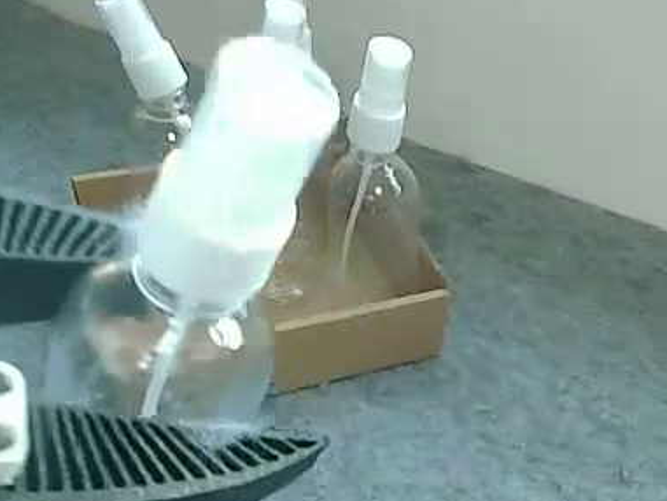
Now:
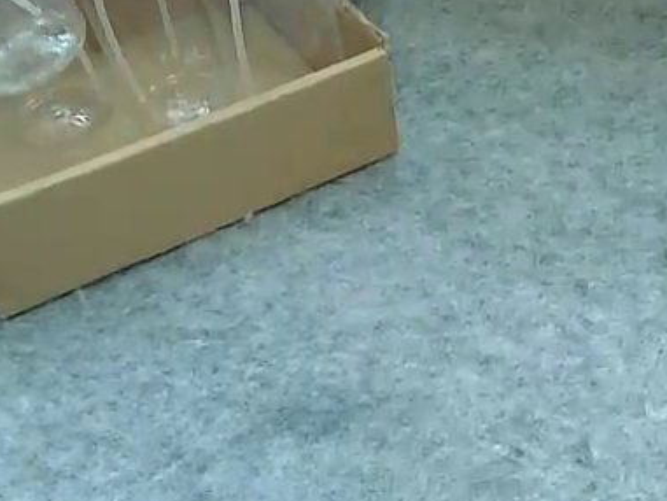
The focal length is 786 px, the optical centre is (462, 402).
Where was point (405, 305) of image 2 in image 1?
[429, 475]
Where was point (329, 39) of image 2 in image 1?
[410, 272]
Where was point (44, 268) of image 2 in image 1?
hidden
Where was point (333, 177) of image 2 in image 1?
[389, 366]
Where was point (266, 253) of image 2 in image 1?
[333, 414]
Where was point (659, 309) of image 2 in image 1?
out of view
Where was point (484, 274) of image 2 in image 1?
[488, 462]
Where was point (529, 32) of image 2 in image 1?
[548, 280]
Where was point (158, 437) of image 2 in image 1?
out of view
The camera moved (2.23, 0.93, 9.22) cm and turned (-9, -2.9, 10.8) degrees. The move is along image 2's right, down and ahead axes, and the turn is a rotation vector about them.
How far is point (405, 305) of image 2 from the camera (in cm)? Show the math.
In image 1: (429, 475)
Lens distortion: small
Without the rotation = (429, 475) rotated by (9, 2.9, -10.8) degrees = (471, 353)
Parallax in x = 471 - 405 = 66 px
Pixels from centre = 471 - 462 = 9 px
Depth = (focal length * move right - pixels from centre * move ahead) / parallax = (786 * 2.23 - 9 * 9.22) / 66 = (1752.78 - 82.98) / 66 = 1669.8 / 66 = 25.3 cm
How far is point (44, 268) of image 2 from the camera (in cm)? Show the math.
In image 1: hidden, so can't triangulate
Depth by eye: about 25.2 cm
